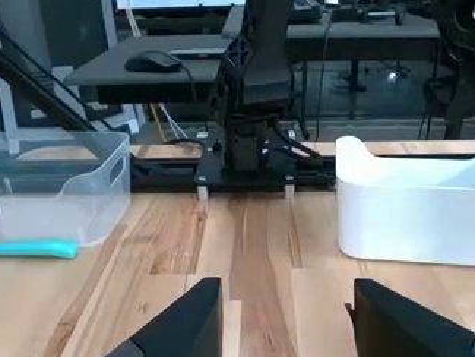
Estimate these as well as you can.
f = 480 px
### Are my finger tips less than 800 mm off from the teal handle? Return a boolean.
true

